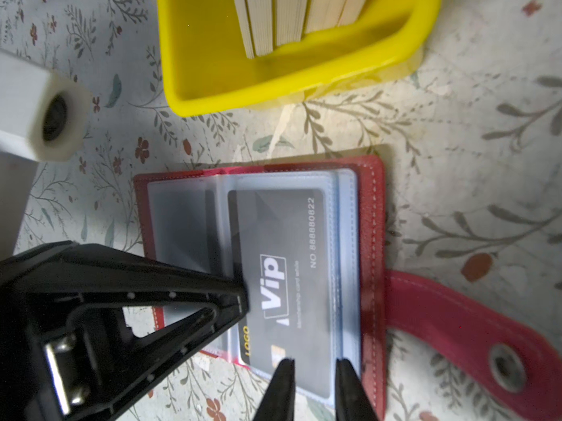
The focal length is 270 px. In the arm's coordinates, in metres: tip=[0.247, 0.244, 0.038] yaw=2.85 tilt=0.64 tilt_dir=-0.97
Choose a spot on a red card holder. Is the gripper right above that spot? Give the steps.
Red card holder: at (368, 166)
Where the gripper would land: (340, 351)
Error right in the picture ≈ 0.008 m
Error up in the picture ≈ 0.069 m
Picture right, in the arm's axes = (cos(yaw), sin(yaw)) = (cos(2.85), sin(2.85)) = (-0.958, 0.287)
Picture up, in the arm's axes = (-sin(yaw), cos(yaw)) = (-0.287, -0.958)
Move = error right * picture right + error up * picture up = 0.008 * (-0.958, 0.287) + 0.069 * (-0.287, -0.958) = (-0.027, -0.064) m
New position = tip + move = (0.247, 0.244) + (-0.027, -0.064) = (0.220, 0.180) m
Distance to move = sqrt((-0.027)^2 + (-0.064)^2) = 0.069 m
Lined up (within 0.02 m)? 0.069 >= 0.02, so no
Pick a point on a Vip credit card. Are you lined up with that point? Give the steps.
Vip credit card: at (276, 218)
Where the gripper would land: (340, 351)
Error right in the picture ≈ -0.030 m
Error up in the picture ≈ 0.049 m
Picture right, in the arm's axes = (cos(yaw), sin(yaw)) = (cos(2.85), sin(2.85)) = (-0.958, 0.287)
Picture up, in the arm's axes = (-sin(yaw), cos(yaw)) = (-0.287, -0.958)
Move = error right * picture right + error up * picture up = -0.030 * (-0.958, 0.287) + 0.049 * (-0.287, -0.958) = (0.015, -0.056) m
New position = tip + move = (0.247, 0.244) + (0.015, -0.056) = (0.262, 0.188) m
Distance to move = sqrt(0.015^2 + (-0.056)^2) = 0.058 m
Lined up (within 0.02 m)? 0.058 >= 0.02, so no
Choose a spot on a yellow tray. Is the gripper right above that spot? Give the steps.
Yellow tray: at (206, 74)
Where the gripper would land: (340, 351)
Error right in the picture ≈ -0.050 m
Error up in the picture ≈ 0.103 m
Picture right, in the arm's axes = (cos(yaw), sin(yaw)) = (cos(2.85), sin(2.85)) = (-0.958, 0.287)
Picture up, in the arm's axes = (-sin(yaw), cos(yaw)) = (-0.287, -0.958)
Move = error right * picture right + error up * picture up = -0.050 * (-0.958, 0.287) + 0.103 * (-0.287, -0.958) = (0.018, -0.113) m
New position = tip + move = (0.247, 0.244) + (0.018, -0.113) = (0.265, 0.131) m
Distance to move = sqrt(0.018^2 + (-0.113)^2) = 0.114 m
Lined up (within 0.02 m)? 0.114 >= 0.02, so no
